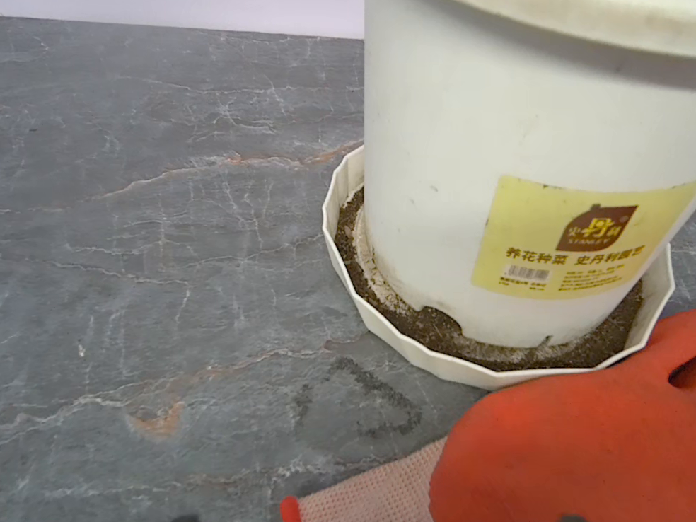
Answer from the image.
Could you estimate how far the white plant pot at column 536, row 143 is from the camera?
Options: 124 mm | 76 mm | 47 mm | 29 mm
124 mm
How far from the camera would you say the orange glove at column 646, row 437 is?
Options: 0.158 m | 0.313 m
0.158 m
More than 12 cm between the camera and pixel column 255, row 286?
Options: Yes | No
Yes
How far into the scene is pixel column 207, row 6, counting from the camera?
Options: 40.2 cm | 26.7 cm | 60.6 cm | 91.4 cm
40.2 cm
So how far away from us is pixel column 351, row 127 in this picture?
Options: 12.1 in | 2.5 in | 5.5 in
12.1 in
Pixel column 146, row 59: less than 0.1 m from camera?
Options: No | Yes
No
